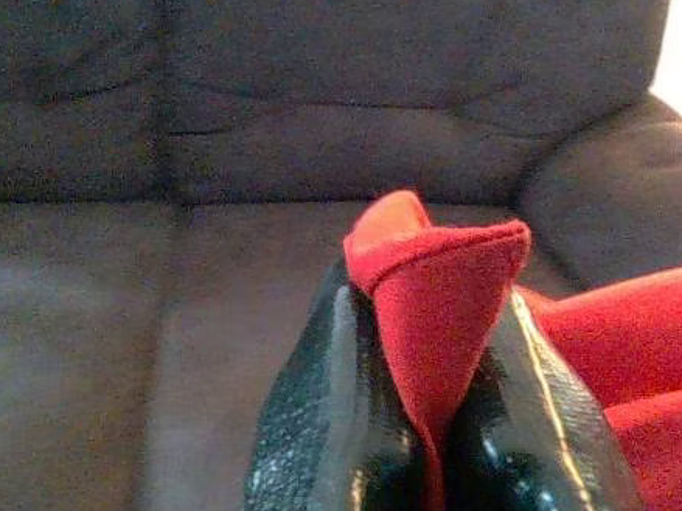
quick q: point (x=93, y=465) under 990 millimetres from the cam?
yes
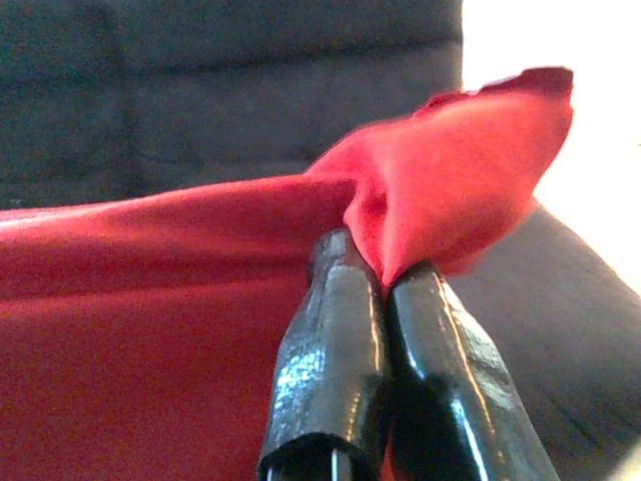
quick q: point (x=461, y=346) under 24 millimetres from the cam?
no
